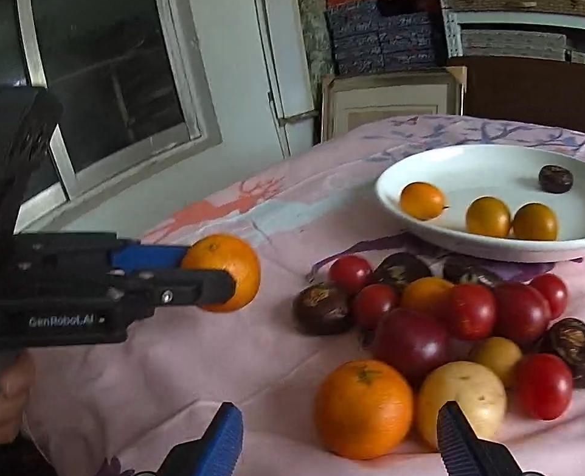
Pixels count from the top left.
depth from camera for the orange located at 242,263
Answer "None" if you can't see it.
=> Maybe 20.2 centimetres.
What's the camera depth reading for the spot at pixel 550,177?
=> Close to 32.9 centimetres.
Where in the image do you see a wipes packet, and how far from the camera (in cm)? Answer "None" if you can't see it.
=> None
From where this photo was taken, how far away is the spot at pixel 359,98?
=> Roughly 151.1 centimetres from the viewpoint.
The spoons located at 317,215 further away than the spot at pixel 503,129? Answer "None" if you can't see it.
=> None
